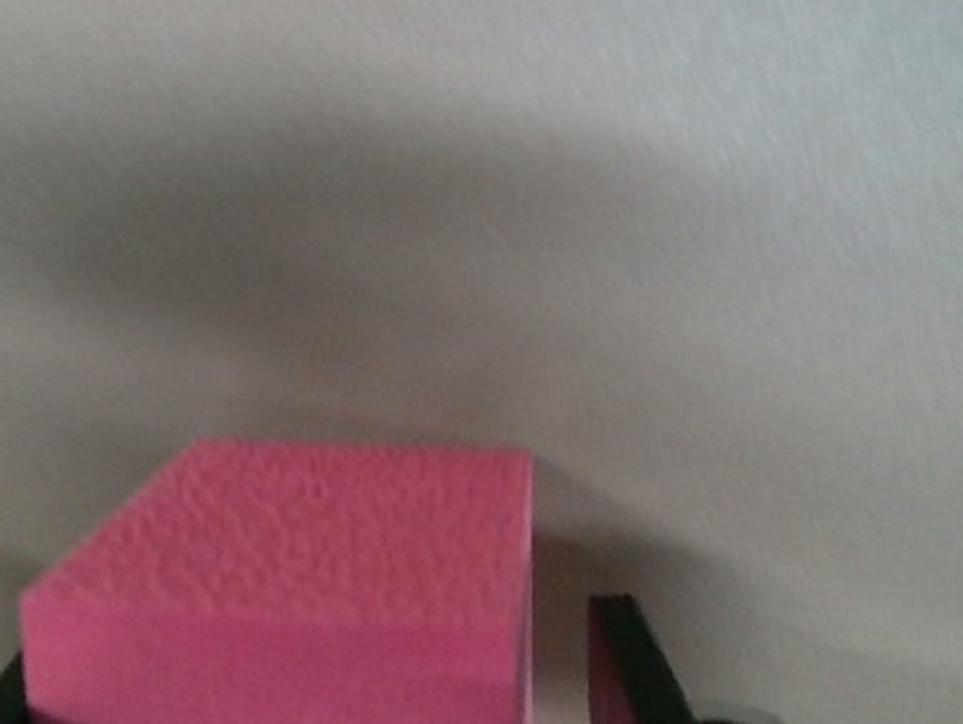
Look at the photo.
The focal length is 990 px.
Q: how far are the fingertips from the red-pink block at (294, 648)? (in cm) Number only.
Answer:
5.5
